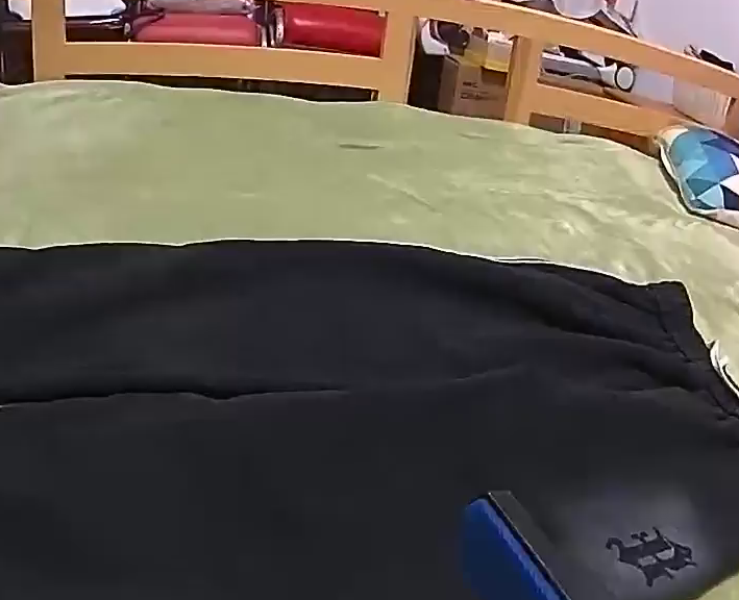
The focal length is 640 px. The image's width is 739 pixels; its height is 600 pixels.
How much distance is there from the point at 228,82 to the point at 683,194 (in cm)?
91.5

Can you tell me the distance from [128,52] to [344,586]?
3.335 feet

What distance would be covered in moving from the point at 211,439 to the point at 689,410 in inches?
17.21

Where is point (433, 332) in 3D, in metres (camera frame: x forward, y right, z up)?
(0.589, 0.059, -0.030)

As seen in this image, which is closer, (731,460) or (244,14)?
(731,460)

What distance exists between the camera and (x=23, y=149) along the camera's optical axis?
82.0 centimetres

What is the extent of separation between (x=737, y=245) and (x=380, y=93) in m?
0.74

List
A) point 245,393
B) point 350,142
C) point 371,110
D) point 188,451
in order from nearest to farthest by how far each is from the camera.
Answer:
point 188,451, point 245,393, point 350,142, point 371,110

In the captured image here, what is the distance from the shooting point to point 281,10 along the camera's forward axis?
5.901 feet

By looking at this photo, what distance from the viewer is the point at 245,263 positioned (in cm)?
61.6

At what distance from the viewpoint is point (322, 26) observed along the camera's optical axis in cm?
182.8

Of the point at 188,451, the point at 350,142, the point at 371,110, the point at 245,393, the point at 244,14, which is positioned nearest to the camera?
the point at 188,451

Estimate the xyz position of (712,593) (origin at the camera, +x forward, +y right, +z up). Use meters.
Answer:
(0.401, 0.276, -0.210)

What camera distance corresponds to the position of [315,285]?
0.61 meters

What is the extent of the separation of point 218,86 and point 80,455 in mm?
915

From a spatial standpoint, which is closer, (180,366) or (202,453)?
(202,453)

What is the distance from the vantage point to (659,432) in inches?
20.41

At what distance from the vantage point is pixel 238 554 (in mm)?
351

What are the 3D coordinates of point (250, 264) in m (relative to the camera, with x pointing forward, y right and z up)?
(0.618, -0.115, 0.035)

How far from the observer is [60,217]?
0.67m

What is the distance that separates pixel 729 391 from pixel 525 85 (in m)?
0.81

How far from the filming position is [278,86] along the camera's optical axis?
46.07 inches

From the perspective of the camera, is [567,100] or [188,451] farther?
[567,100]
